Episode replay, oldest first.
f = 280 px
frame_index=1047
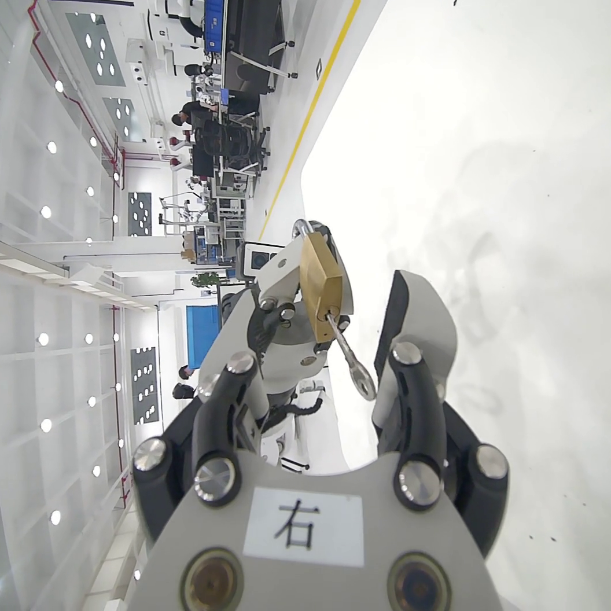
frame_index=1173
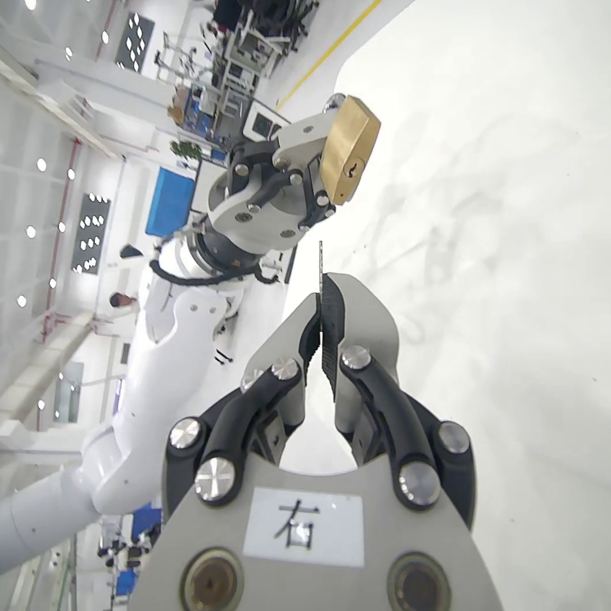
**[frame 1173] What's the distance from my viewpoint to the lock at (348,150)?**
16.0 cm

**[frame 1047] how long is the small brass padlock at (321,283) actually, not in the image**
6.4 cm

